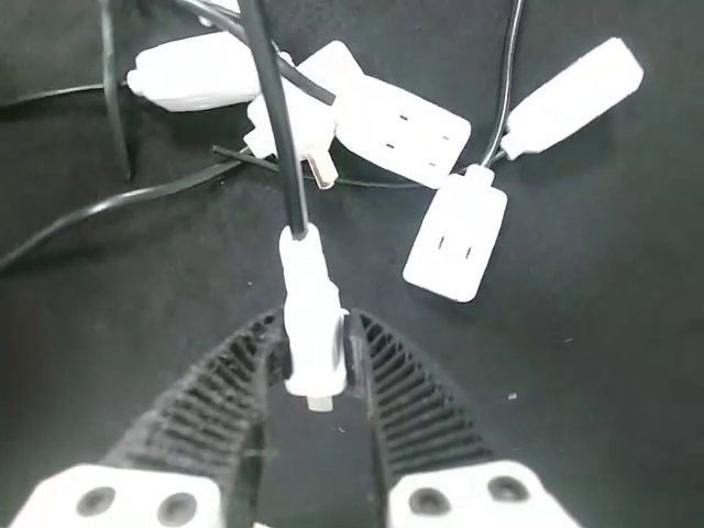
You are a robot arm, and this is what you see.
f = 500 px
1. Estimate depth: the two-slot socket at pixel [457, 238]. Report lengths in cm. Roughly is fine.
20 centimetres.
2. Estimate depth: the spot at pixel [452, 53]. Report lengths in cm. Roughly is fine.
22 centimetres.
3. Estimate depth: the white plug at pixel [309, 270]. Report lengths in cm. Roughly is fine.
12 centimetres.
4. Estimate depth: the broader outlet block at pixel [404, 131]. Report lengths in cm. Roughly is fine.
20 centimetres.
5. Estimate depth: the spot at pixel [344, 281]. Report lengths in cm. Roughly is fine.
22 centimetres.
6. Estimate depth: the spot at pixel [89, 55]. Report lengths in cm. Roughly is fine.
21 centimetres.
